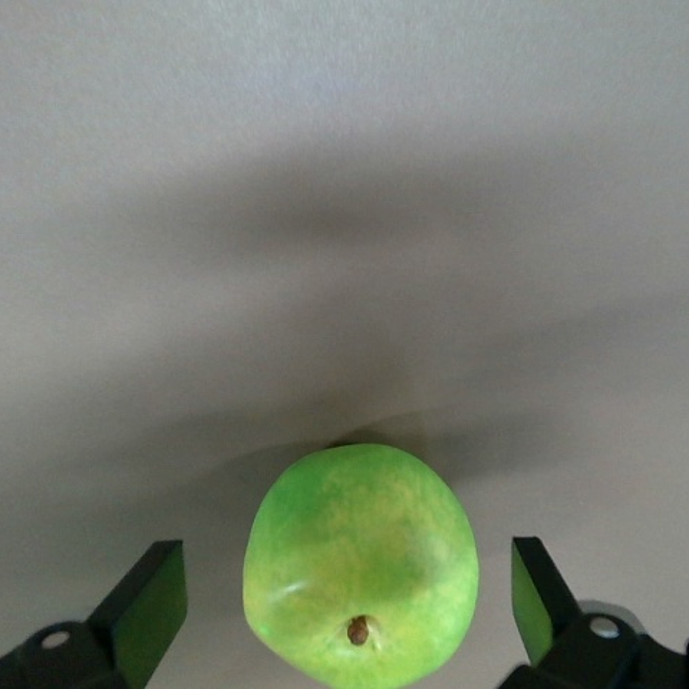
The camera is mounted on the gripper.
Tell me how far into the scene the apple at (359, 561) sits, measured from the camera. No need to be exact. The depth is 0.17 meters.
